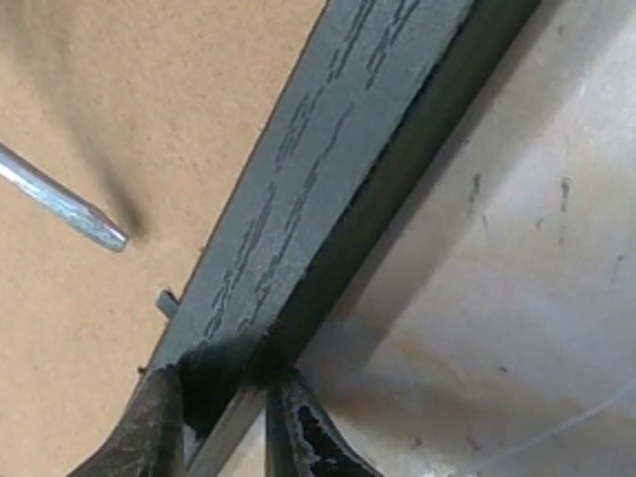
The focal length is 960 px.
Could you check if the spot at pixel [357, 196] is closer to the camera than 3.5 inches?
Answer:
no
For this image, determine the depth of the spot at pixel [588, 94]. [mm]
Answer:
103
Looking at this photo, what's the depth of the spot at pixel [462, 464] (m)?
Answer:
0.133
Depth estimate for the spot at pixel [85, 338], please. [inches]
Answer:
7.0
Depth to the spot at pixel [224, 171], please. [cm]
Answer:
13.7
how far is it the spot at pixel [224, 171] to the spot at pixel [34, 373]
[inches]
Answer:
3.3
